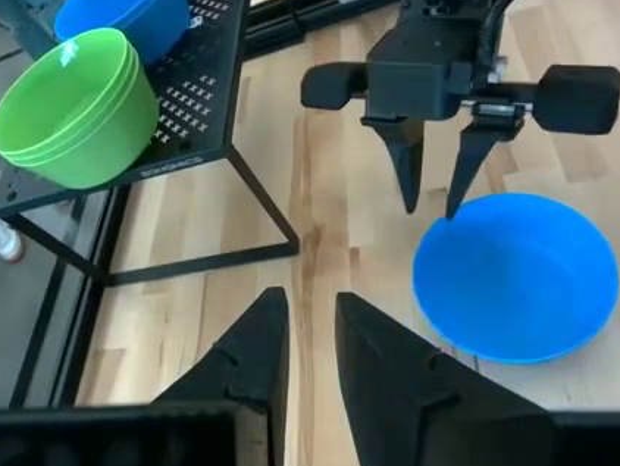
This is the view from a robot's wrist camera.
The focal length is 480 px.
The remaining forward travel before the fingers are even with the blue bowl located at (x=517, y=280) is 20.5 centimeters.
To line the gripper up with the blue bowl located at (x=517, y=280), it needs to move 16.3 centimeters to the right.
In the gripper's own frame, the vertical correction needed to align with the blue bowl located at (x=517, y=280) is 9.3 centimeters down.
